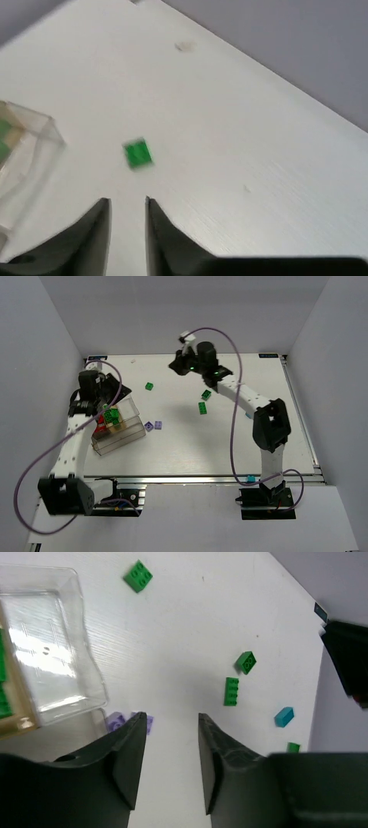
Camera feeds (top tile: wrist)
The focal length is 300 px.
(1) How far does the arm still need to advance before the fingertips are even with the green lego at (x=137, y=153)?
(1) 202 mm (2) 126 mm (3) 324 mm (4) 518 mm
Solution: (1)
